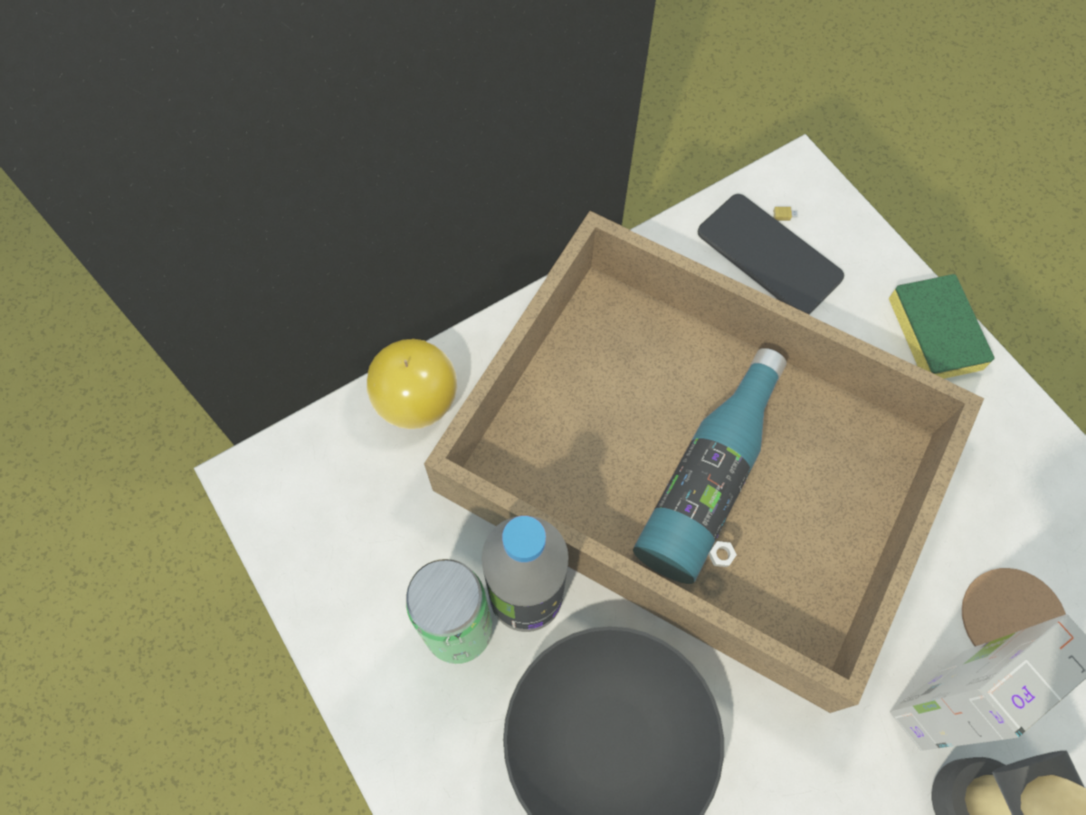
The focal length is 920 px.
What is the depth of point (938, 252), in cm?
197.2
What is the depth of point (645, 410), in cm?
88.9
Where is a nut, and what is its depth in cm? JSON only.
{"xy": [716, 560], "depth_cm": 78.6}
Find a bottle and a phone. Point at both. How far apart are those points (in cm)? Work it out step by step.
Bottle: pixel (709, 477), depth ≈ 80.0 cm
Phone: pixel (770, 254), depth ≈ 95.5 cm
Offset in the image plane ≈ 23.9 cm
Depth offset = 95.5 − 80.0 = 15.5 cm
Straight-line distance = √(offset in the image plane² + depth offset²) = √(23.9² + 15.5²) = 28.5 cm
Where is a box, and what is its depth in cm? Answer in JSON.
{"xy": [996, 687], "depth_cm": 62.7}
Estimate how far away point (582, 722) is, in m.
0.775
